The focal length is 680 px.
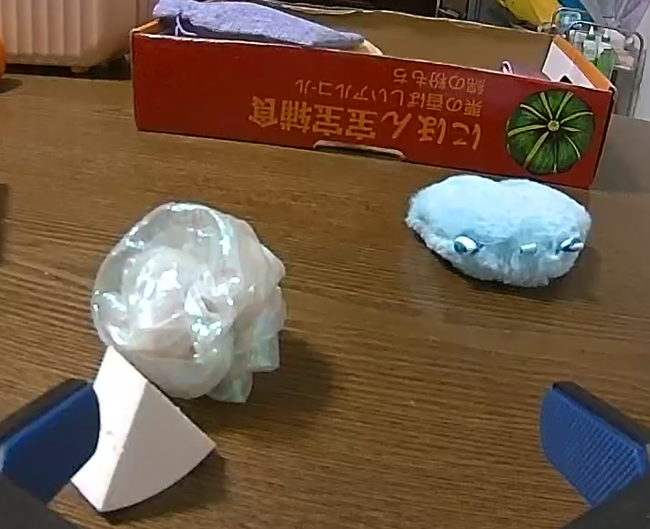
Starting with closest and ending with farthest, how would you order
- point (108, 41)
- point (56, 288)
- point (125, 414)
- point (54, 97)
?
point (125, 414) < point (56, 288) < point (54, 97) < point (108, 41)

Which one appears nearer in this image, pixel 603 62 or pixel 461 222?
pixel 461 222

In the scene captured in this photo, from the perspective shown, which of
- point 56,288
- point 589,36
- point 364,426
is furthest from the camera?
point 589,36

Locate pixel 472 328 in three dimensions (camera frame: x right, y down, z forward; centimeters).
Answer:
(6.2, 2.7, 28.5)

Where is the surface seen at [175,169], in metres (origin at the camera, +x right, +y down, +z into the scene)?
(-0.092, -0.058, 0.412)

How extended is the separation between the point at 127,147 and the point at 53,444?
0.36 m

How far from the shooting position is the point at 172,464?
0.19 m

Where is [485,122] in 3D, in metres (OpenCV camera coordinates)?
(0.104, -0.091, 0.427)

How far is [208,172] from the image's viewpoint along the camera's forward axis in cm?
41.2

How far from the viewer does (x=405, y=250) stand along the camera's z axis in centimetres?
34.3

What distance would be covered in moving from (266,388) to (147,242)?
0.223ft

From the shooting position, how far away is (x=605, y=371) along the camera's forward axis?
263 mm

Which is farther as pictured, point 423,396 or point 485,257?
point 485,257

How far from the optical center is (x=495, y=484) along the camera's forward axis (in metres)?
0.21

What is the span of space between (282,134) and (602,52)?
1.64m

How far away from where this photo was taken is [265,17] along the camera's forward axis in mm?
442

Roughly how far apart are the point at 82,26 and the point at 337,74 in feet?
0.93

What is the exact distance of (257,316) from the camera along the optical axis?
8.44 inches

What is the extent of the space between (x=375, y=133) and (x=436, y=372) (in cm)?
22.5

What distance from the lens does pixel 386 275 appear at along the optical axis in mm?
319

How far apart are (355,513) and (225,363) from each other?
0.06 meters

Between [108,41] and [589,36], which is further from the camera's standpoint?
[589,36]

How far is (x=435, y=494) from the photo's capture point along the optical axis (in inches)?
7.94
